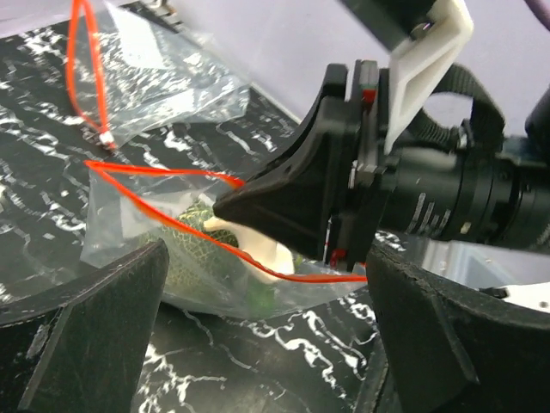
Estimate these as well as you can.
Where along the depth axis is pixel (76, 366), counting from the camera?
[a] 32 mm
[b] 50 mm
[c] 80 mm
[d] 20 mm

c

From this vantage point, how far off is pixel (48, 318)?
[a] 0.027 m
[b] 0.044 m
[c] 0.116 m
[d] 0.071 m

d

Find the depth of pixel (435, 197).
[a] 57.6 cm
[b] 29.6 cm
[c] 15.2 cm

c

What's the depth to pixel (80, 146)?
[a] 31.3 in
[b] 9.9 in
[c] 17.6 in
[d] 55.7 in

c

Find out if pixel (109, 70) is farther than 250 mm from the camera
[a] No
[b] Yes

b

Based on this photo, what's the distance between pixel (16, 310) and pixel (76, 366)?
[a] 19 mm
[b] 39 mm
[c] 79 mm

a

